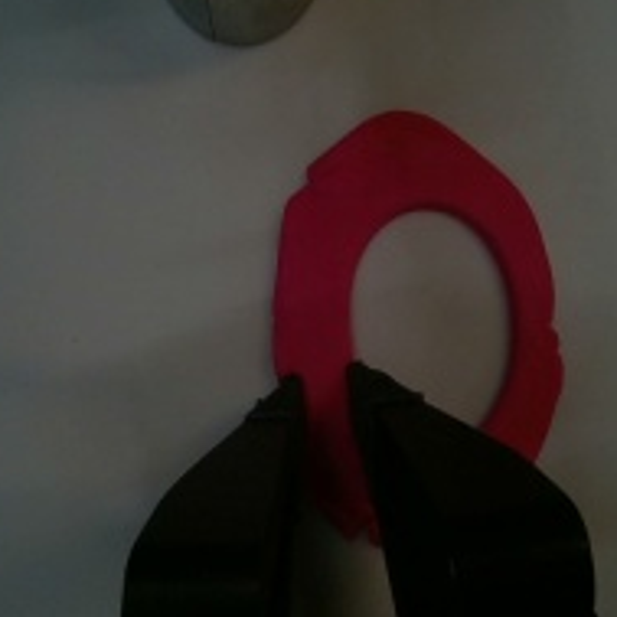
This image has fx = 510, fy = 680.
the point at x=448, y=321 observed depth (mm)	149
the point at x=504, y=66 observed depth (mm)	157
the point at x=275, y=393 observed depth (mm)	130
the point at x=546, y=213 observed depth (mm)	154
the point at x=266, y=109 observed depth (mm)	152
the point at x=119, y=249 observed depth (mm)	146
